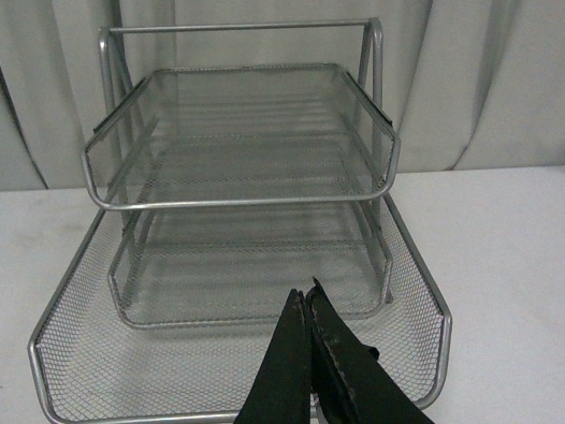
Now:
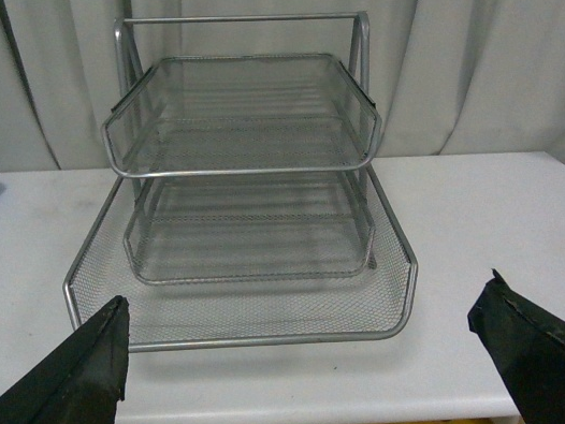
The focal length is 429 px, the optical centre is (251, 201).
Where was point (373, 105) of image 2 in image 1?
[389, 123]
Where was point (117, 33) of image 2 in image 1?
[102, 44]
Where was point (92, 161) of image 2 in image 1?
[81, 179]
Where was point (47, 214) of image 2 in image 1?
[30, 239]
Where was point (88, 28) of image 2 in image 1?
[74, 38]
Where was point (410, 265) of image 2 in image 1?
[443, 318]
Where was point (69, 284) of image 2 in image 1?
[35, 344]
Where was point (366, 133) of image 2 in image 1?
[381, 153]
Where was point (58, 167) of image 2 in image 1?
[45, 187]
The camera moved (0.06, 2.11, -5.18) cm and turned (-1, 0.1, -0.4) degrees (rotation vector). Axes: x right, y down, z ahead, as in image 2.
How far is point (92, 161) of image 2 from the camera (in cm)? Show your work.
Same point in image 1: (81, 179)
Lens distortion: small
With the camera's turn undone = (81, 179) rotated by (1, -0.1, 0.4) degrees = (80, 170)
Shift in x = 80 - 92 = -12 px
Pixels from centre = 80 - 251 = -171 px
Depth = (focal length · move right - pixels from centre · move ahead) / shift = (429 · 0.06 - (-171) · (-5.18)) / (-12) = (25.74 - 885.78) / (-12) = -860.04 / (-12) = 71.7 cm
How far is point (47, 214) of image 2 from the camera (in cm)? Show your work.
Same point in image 1: (30, 239)
Lens distortion: small
With the camera's turn undone = (30, 239) rotated by (1, -0.1, 0.4) degrees = (29, 230)
Shift in x = 29 - 47 = -18 px
Pixels from centre = 29 - 251 = -222 px
Depth = (focal length · move right - pixels from centre · move ahead) / shift = (429 · 0.06 - (-222) · (-5.18)) / (-18) = (25.74 - 1149.96) / (-18) = -1124.22 / (-18) = 62.5 cm
